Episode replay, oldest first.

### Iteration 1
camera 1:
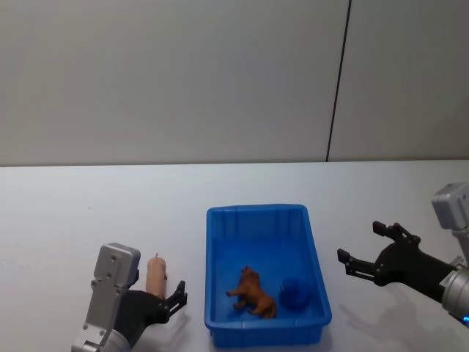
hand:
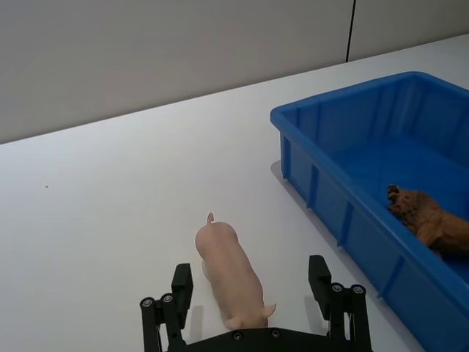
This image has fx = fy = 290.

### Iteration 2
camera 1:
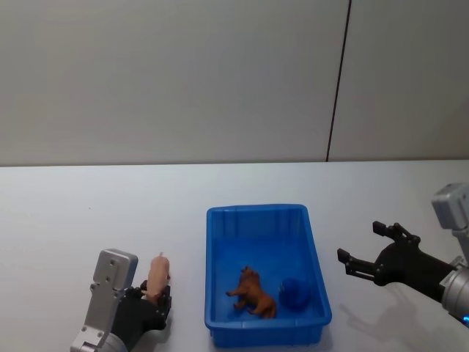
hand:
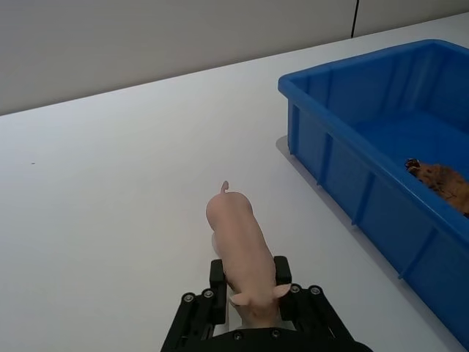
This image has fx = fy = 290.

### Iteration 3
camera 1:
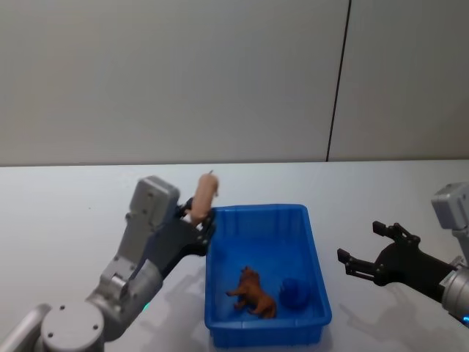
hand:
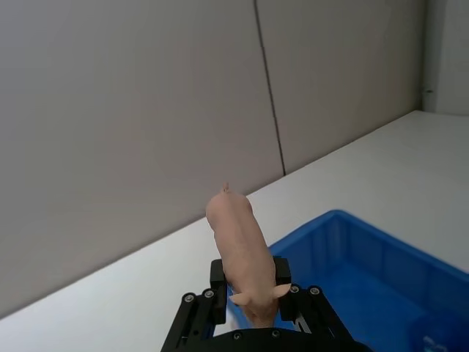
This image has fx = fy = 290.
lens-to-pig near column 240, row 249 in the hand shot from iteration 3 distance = 16cm
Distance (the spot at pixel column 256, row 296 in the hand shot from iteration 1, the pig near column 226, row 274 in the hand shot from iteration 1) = 2cm
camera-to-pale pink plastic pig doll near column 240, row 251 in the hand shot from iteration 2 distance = 16cm
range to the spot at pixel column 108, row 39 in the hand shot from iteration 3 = 37cm
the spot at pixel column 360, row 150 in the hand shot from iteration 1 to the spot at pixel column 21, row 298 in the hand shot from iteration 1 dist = 33cm
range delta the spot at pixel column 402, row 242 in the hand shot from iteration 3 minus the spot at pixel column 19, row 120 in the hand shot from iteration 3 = -7cm
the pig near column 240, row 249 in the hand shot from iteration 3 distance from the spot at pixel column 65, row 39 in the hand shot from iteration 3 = 35cm
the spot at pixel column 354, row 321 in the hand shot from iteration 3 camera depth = 29cm
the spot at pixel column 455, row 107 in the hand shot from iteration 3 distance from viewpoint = 64cm
